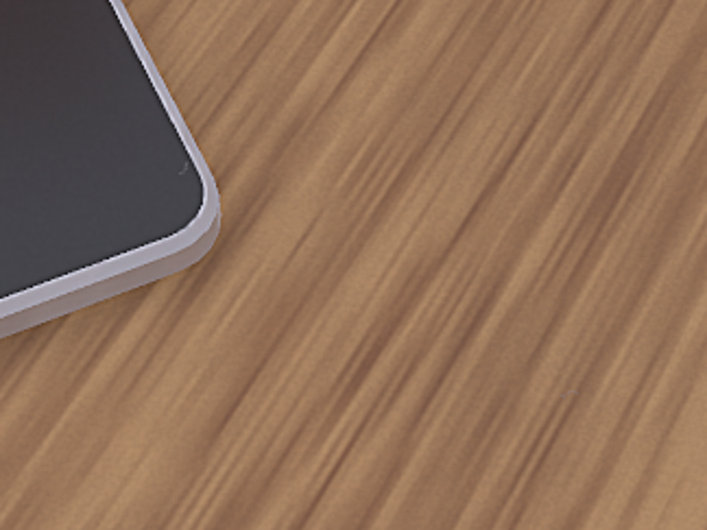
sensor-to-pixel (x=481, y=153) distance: 11.1 inches
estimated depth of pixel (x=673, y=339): 10.4 inches
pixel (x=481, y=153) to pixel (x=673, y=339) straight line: 1.7 inches
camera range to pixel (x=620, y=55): 11.5 inches
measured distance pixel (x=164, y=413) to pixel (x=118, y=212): 1.2 inches
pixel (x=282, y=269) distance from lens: 10.6 inches
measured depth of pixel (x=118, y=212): 10.5 inches
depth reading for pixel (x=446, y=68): 11.5 inches
